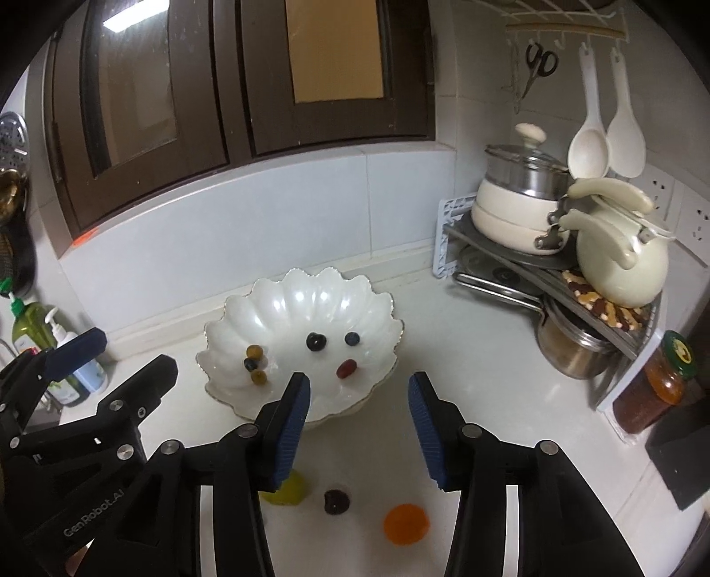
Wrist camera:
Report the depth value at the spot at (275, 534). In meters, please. ~0.207m.
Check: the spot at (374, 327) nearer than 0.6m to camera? Yes.
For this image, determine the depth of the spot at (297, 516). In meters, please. ~0.225m.
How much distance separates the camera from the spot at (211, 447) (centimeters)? ~7.0cm.
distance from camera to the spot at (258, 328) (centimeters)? ~43.0cm.
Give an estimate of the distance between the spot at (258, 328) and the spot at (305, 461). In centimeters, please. ~23.2cm.
